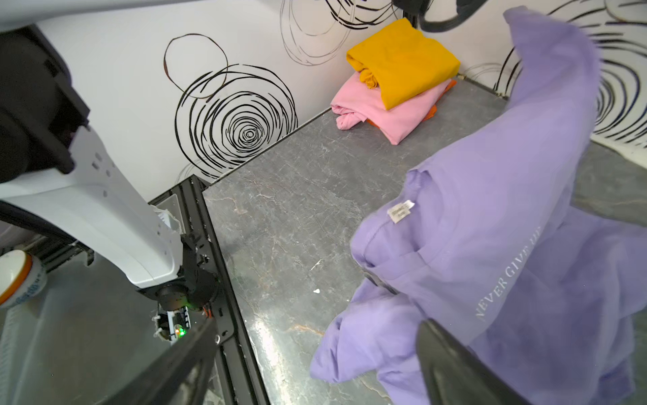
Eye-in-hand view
**So how far away from us is the mustard-yellow t-shirt located at (403, 59) in this picture?
a) 12.4 cm
b) 48.5 cm
c) 6.3 cm
d) 24.6 cm**
b)

**How far is point (154, 386) from where the picture was taken?
a) 10.7 cm
b) 18.4 cm
c) 6.2 cm
d) 3.6 cm**
c)

**Give me the range from the camera to point (156, 34).
a) 27.8 cm
b) 41.2 cm
c) 61.1 cm
d) 90.4 cm**
b)

**Could you estimate how far the pink t-shirt located at (381, 112) is from the camera?
a) 49.6 cm
b) 197.7 cm
c) 99.0 cm**
a)

**How do point (122, 373) and point (476, 392) compare, which is closer to the camera?
a) point (476, 392)
b) point (122, 373)**
a)

